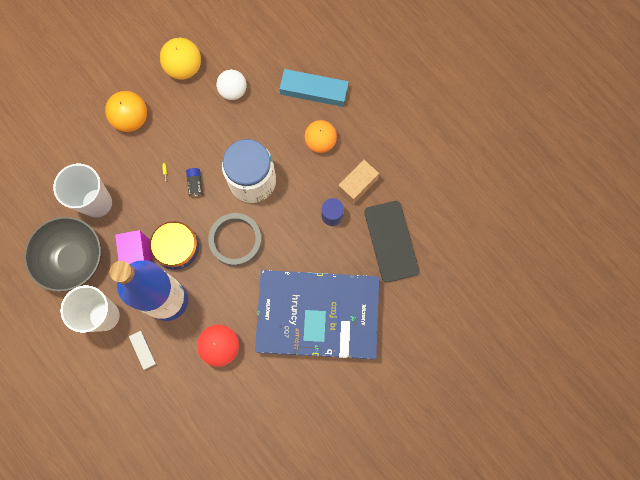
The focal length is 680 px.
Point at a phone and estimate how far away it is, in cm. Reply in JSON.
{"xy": [391, 241], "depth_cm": 126.0}
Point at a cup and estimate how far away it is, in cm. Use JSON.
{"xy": [82, 190], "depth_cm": 126.4}
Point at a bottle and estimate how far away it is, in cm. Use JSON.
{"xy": [149, 289], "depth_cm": 102.9}
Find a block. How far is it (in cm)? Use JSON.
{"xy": [314, 87], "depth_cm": 130.8}
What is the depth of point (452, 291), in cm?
124.8
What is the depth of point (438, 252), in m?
1.264
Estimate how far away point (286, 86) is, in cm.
130.8
